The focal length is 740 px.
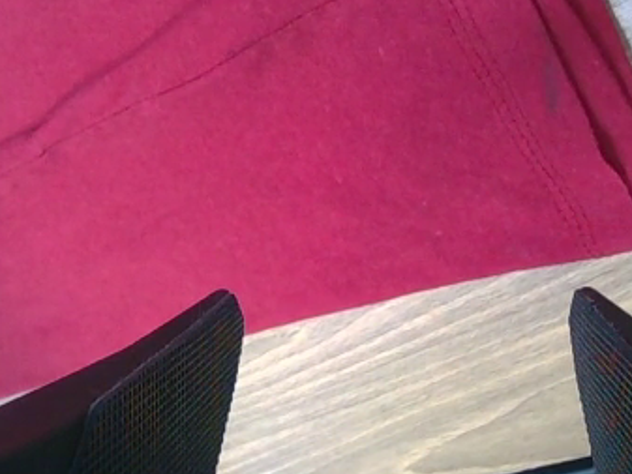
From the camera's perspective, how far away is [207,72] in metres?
0.254

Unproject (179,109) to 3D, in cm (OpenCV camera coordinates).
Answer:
(-4.8, -4.6, 27.1)

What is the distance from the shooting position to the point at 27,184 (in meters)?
0.340

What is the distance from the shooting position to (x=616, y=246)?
0.220 metres

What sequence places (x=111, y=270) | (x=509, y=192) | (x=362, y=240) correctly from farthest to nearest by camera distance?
(x=111, y=270)
(x=362, y=240)
(x=509, y=192)

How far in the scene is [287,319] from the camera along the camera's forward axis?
1.058ft

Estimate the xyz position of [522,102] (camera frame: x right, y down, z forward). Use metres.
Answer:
(0.060, -0.039, 0.207)

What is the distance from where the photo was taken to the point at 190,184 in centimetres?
29.6

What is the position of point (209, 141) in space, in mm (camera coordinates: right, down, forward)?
(-38, -35, 276)

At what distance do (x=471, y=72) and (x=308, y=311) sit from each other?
13.9cm

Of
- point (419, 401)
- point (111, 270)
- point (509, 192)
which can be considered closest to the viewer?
point (509, 192)

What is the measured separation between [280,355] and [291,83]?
0.491 ft

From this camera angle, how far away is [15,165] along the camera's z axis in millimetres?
335

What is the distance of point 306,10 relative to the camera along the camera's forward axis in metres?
0.222

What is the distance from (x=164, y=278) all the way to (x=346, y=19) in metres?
0.169

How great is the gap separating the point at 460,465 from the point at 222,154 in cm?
18.4

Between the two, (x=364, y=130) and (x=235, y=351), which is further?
(x=364, y=130)

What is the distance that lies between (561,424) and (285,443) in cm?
15.7

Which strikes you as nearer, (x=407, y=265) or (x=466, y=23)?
(x=466, y=23)

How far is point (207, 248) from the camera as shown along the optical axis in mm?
317

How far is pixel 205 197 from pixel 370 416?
0.433 feet

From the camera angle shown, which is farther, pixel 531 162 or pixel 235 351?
pixel 531 162

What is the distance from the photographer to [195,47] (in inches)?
9.79
